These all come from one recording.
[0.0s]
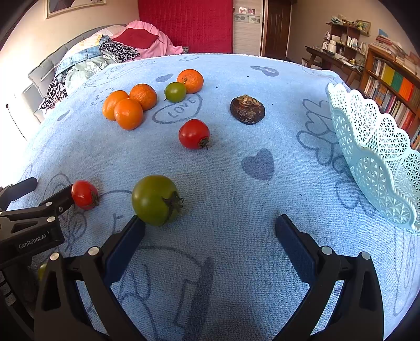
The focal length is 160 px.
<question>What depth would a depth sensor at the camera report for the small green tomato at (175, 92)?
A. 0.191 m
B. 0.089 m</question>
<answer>A. 0.191 m</answer>
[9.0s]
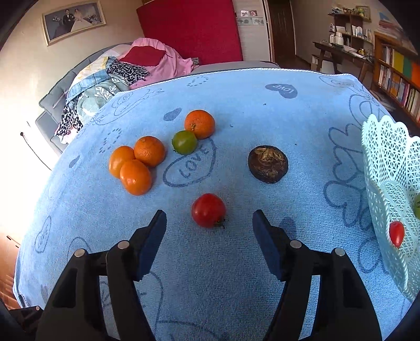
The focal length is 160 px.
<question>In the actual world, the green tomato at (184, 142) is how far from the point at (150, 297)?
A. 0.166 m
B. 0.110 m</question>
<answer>A. 0.166 m</answer>
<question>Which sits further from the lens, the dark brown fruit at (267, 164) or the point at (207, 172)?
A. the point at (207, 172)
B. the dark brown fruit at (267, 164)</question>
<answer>A. the point at (207, 172)</answer>
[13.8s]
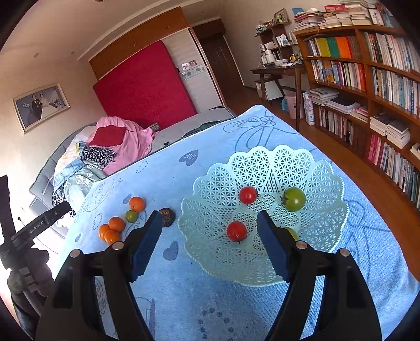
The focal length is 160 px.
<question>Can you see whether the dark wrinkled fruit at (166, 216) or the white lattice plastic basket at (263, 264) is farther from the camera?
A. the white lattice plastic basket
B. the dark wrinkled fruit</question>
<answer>B. the dark wrinkled fruit</answer>
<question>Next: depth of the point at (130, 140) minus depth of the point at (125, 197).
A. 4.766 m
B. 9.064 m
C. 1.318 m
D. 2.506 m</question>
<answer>C. 1.318 m</answer>
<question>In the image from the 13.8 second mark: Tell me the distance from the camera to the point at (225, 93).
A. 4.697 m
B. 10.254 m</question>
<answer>A. 4.697 m</answer>
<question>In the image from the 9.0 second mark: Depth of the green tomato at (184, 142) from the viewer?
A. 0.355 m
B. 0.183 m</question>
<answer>B. 0.183 m</answer>
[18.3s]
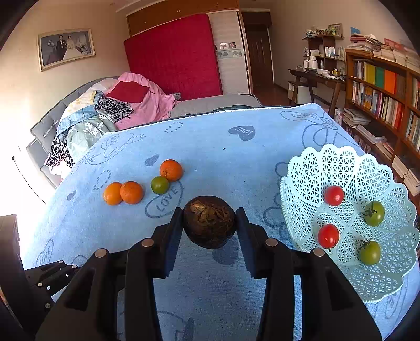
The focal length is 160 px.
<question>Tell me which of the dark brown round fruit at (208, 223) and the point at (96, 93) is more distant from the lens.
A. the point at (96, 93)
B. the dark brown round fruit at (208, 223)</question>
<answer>A. the point at (96, 93)</answer>
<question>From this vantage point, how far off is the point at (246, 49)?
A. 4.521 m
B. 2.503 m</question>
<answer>B. 2.503 m</answer>
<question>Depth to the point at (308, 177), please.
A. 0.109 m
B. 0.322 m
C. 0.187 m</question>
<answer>C. 0.187 m</answer>
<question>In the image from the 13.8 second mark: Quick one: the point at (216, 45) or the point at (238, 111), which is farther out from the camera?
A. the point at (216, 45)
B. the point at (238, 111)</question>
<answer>A. the point at (216, 45)</answer>
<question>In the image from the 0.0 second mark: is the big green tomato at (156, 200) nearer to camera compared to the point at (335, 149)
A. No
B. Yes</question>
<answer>B. Yes</answer>
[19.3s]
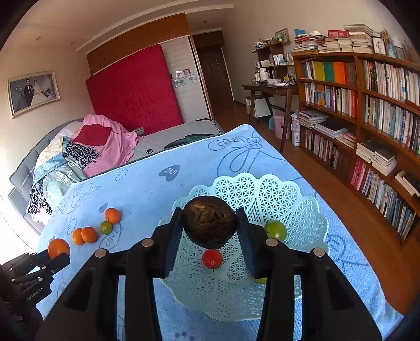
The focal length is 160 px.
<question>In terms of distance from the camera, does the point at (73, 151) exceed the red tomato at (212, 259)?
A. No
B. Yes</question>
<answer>B. Yes</answer>
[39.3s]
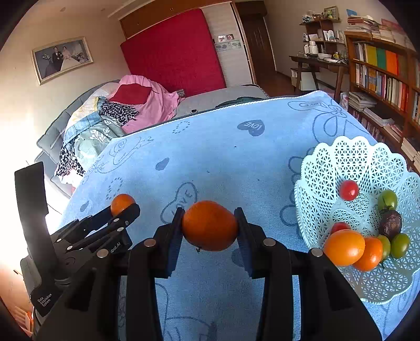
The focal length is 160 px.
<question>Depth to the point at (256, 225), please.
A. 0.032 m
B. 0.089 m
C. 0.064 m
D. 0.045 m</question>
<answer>B. 0.089 m</answer>
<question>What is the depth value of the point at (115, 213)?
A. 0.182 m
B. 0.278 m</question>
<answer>A. 0.182 m</answer>
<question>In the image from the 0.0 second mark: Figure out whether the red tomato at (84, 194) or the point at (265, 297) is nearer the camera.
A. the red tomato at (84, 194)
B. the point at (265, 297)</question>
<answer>B. the point at (265, 297)</answer>
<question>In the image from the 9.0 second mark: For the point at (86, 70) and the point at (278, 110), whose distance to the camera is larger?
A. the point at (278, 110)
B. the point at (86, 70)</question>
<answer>B. the point at (86, 70)</answer>
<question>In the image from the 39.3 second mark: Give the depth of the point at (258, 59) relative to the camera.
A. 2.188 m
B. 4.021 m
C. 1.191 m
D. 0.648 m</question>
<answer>B. 4.021 m</answer>
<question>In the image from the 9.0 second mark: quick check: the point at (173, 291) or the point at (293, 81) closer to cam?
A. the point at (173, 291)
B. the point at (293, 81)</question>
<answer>A. the point at (173, 291)</answer>
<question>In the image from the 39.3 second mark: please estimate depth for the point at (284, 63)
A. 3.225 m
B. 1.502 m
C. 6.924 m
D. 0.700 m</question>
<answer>A. 3.225 m</answer>
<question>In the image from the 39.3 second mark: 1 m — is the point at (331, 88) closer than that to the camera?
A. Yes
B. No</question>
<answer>B. No</answer>
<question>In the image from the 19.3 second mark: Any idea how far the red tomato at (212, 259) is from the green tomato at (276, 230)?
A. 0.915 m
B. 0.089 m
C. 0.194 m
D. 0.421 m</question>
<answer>B. 0.089 m</answer>
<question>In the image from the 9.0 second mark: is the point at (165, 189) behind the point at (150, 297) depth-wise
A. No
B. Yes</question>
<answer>B. Yes</answer>
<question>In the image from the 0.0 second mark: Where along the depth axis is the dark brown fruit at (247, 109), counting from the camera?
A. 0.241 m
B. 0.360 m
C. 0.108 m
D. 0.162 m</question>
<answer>D. 0.162 m</answer>
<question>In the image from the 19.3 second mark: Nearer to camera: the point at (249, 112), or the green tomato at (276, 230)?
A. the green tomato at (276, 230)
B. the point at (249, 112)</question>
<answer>A. the green tomato at (276, 230)</answer>
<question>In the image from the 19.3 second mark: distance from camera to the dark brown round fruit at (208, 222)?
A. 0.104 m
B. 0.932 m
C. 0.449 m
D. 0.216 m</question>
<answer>A. 0.104 m</answer>
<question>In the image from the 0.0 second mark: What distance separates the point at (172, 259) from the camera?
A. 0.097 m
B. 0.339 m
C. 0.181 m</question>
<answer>A. 0.097 m</answer>
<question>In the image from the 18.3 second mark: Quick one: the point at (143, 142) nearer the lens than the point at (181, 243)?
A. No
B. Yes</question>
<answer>A. No</answer>
